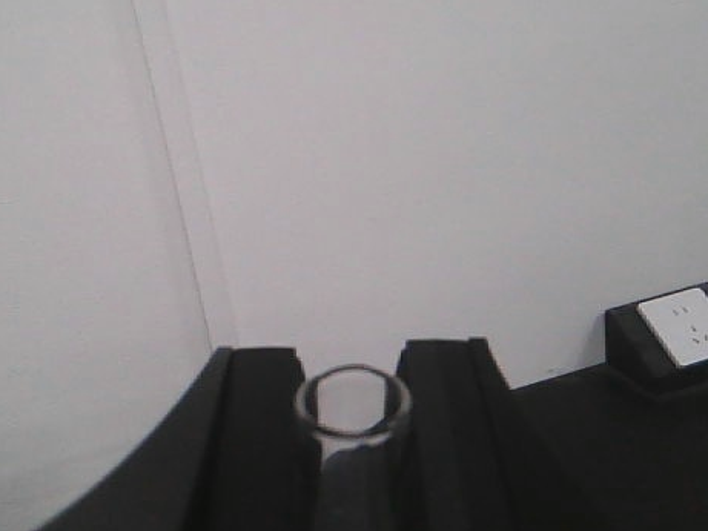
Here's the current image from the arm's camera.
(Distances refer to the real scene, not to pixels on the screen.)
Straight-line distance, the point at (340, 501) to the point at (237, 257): 0.644 meters.
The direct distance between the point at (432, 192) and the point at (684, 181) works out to 0.315 meters.
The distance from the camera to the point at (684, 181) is 0.875 meters.
